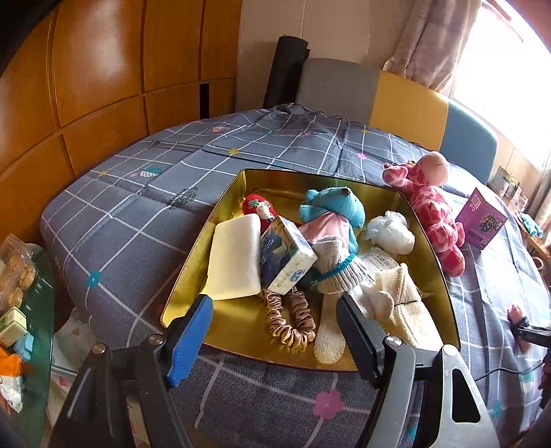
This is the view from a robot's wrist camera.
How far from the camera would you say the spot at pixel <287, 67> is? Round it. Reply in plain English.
Close to 33 inches.
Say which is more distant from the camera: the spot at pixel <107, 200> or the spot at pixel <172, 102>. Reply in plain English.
The spot at pixel <172, 102> is deeper.
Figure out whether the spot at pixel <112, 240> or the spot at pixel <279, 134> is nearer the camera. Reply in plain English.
That's the spot at pixel <112, 240>.
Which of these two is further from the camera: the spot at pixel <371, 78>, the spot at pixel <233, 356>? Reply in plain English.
The spot at pixel <371, 78> sits farther back.
